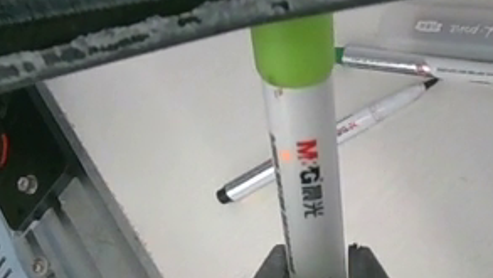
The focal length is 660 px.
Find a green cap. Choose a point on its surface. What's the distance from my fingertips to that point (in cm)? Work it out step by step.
Where the fingertips would meet: at (326, 259), depth ~ 14.9 cm
Green cap: at (293, 49), depth ~ 8.1 cm
Forward = object depth - fingertip depth = 8.1 - 14.9 = -6.8 cm
Right of the fingertips ~ -0.3 cm
Down from the fingertips ~ -3.4 cm
Straight-line distance = sqrt(forward**2 + right**2 + down**2) = sqrt((-6.8)**2 + (-0.3)**2 + (-3.4)**2) = 7.6 cm
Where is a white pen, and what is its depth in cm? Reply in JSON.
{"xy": [357, 58], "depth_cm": 33.4}
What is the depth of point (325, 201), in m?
0.10
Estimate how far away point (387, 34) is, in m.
0.32
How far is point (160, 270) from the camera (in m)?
0.38
